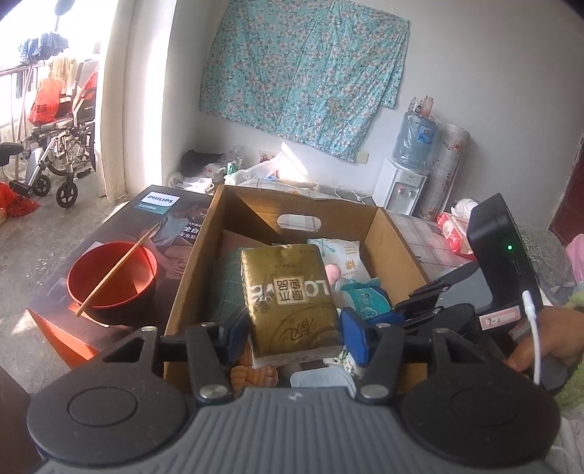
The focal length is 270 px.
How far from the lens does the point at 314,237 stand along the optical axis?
0.505 metres

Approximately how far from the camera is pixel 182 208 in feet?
2.189

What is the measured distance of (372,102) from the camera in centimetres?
165.6

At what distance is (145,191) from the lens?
70.3cm

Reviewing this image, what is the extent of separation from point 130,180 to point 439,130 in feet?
7.064

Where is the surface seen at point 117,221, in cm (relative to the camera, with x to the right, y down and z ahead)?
(-43.6, -6.5, 56.7)

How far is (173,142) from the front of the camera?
5.018 feet

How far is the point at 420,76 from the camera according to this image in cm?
151.2

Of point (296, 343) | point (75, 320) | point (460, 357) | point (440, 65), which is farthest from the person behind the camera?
point (440, 65)

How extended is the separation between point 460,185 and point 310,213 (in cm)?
203.4

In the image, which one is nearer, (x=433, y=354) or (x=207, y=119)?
(x=433, y=354)

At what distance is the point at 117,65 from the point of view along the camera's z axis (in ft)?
3.397

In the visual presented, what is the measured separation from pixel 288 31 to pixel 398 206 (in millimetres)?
1513

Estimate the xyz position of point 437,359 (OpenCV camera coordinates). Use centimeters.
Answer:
(4.3, 3.4, 7.0)

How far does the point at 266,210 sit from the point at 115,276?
11.10 inches

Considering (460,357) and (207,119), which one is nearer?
(460,357)

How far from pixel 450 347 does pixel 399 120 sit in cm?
202.9

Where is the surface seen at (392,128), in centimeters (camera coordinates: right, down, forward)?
(70.4, -86.6, 176.5)

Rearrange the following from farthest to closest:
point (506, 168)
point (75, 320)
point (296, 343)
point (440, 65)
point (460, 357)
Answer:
point (506, 168) > point (440, 65) > point (75, 320) > point (296, 343) > point (460, 357)

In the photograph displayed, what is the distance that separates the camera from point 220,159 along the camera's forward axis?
70.46 inches

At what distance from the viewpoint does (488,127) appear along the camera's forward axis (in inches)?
63.87

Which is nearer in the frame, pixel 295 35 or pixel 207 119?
pixel 295 35

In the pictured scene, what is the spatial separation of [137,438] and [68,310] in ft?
1.521
